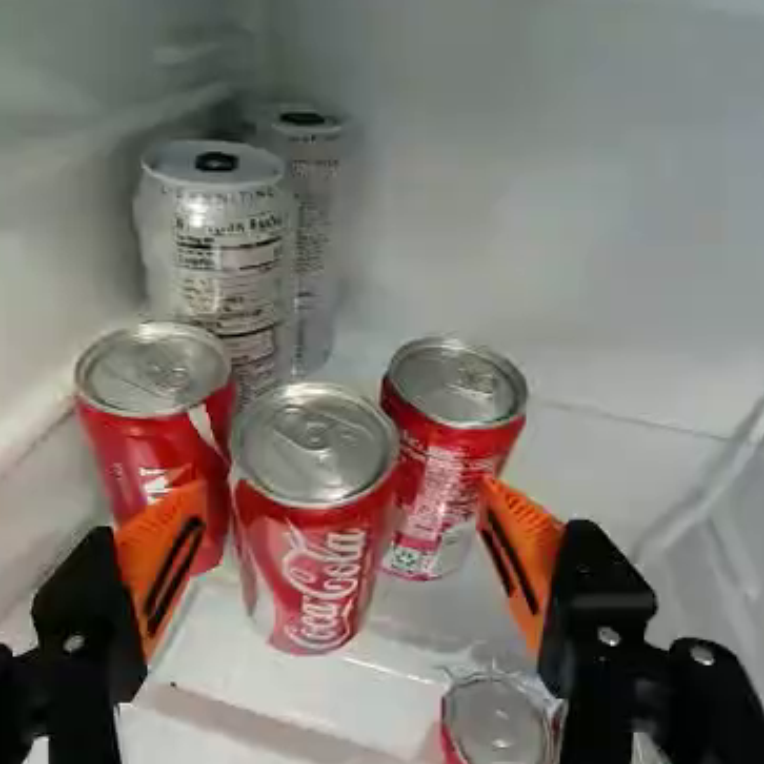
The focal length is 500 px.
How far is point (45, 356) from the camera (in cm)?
19.1
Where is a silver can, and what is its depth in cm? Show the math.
Position in the image: (213, 211)
Opposite edges: (146, 270), (291, 270)
Size in pixels = 291 - 146 = 145 px
Actual size ≈ 6.0 cm
Distance = focal length * actual size / size in pixels = 500 * 6.0 / 145 = 20.7 cm
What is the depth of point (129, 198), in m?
0.215
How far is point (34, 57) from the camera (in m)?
0.154
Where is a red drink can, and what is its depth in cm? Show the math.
Position in the image: (312, 443)
Opposite edges: (234, 518), (394, 518)
Size in pixels = 394 - 234 = 160 px
Actual size ≈ 5.1 cm
Distance = focal length * actual size / size in pixels = 500 * 5.1 / 160 = 15.9 cm
